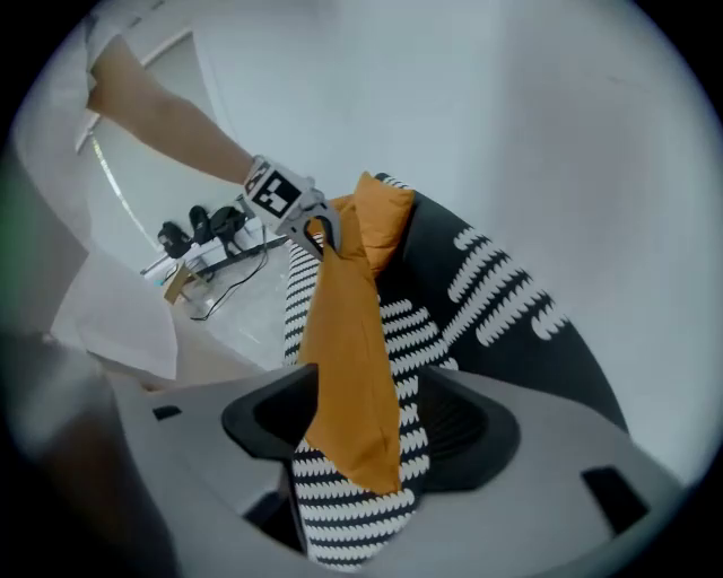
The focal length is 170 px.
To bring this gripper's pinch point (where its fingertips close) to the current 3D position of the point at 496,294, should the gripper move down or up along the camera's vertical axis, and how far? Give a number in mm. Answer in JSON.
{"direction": "up", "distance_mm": 36}

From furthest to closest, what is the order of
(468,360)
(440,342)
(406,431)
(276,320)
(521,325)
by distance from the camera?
(276,320) > (440,342) > (468,360) > (406,431) > (521,325)

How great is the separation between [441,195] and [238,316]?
61.19 inches

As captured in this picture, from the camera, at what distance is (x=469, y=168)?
0.35m

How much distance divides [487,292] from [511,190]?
0.23 m

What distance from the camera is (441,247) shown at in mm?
476

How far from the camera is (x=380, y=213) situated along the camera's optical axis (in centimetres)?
60.4

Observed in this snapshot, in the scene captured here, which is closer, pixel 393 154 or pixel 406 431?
pixel 406 431

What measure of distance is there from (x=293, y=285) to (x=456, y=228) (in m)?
0.70

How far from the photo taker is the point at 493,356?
324 mm

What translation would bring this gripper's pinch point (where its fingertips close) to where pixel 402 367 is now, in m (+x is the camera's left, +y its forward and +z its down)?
(-0.116, 0.362, 0.187)

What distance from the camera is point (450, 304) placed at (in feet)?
1.52

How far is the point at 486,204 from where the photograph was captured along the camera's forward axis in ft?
1.13

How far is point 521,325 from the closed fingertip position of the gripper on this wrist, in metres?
0.35

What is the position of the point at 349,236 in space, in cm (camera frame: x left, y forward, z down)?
(3.2, 33.2, -9.9)

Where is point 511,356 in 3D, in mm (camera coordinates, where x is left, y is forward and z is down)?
(-304, 278, 147)

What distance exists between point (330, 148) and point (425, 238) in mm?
1316

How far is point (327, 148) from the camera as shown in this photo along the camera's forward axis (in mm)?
1207

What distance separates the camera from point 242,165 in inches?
7.88

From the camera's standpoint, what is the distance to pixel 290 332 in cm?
60.8

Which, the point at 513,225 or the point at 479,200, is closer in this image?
the point at 513,225

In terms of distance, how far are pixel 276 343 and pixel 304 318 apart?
556mm

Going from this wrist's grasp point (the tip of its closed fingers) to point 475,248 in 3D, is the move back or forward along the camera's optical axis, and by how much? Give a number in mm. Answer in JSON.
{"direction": "forward", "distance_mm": 267}

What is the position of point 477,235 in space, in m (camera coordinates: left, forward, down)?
(-0.287, 0.384, -0.131)

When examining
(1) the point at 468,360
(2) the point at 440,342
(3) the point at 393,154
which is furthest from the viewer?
(3) the point at 393,154

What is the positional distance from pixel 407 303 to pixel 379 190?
45.8 cm

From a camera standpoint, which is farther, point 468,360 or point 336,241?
point 468,360
